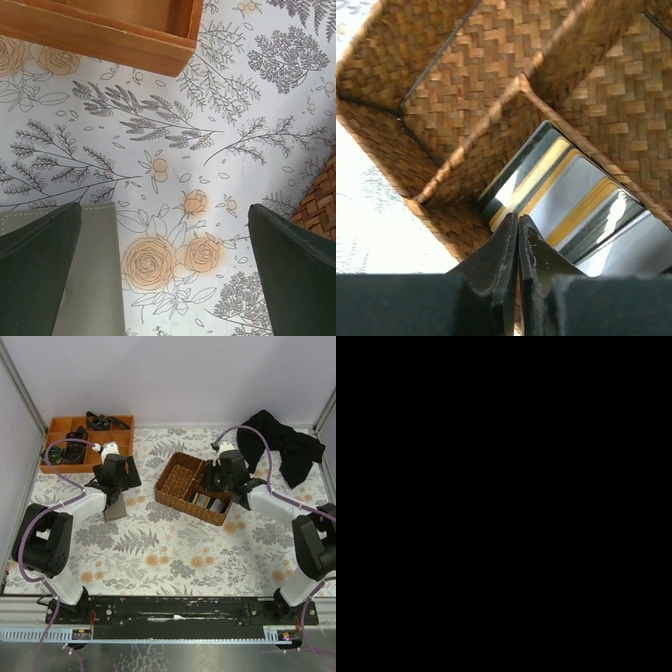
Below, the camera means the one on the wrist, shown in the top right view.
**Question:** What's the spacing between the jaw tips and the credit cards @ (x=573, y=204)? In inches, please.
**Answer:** 3.1 inches

